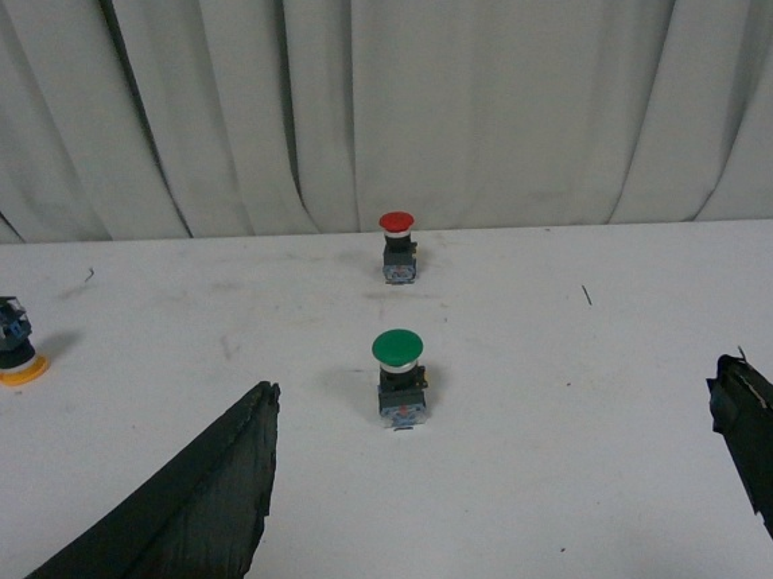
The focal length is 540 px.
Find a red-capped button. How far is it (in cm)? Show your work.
Position in the image: (396, 222)
Edge pixels: (379, 222), (412, 222)
Size in the image = 412 - 379 = 33 px
Actual size: about 3.7 cm
Distance = focal length * actual size / size in the image = 540 * 3.7 / 33 = 60.5 cm
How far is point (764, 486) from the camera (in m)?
0.09
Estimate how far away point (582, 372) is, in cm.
48.5
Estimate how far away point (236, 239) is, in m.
0.73
